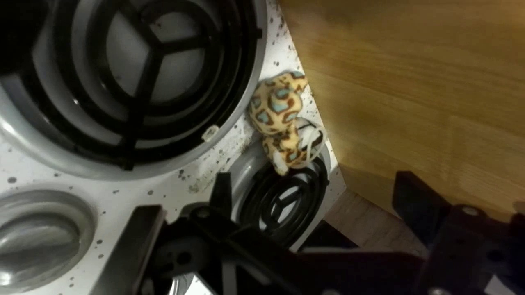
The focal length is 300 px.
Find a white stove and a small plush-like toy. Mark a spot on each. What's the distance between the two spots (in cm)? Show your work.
White stove: pixel (113, 191), depth ≈ 15.8 cm
Small plush-like toy: pixel (276, 103), depth ≈ 16.2 cm
Difference in the image plane ≈ 9.8 cm
Depth difference = 16.2 - 15.8 = 0.4 cm
Distance = √(difference in the image plane² + depth difference²) = √(9.8² + 0.4²) = 9.8 cm
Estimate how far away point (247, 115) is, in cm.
19.2
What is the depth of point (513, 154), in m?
0.141
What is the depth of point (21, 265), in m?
0.136
